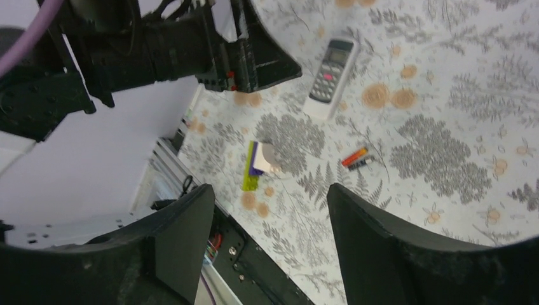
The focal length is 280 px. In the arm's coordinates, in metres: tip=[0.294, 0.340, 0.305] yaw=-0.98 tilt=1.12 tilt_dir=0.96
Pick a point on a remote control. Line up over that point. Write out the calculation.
Remote control: pixel (322, 101)
Spot straight below the gripper: (401, 187)
Offset right in the image ≈ -0.107 m
Offset up in the image ≈ 0.140 m
Image right, in the arm's axes = (cos(yaw), sin(yaw)) = (cos(-0.98), sin(-0.98)) = (0.557, -0.830)
Image up, in the arm's axes = (-sin(yaw), cos(yaw)) = (0.830, 0.557)
Move = offset right × image right + offset up × image up = -0.107 × (0.557, -0.830) + 0.140 × (0.830, 0.557) = (0.057, 0.167) m
Target = tip + move = (0.294, 0.340) + (0.057, 0.167) = (0.351, 0.507) m
Distance to move = √(0.057² + 0.167²) = 0.176 m
Already lined up (within 0.02 m)? 0.176 ≥ 0.02, so no
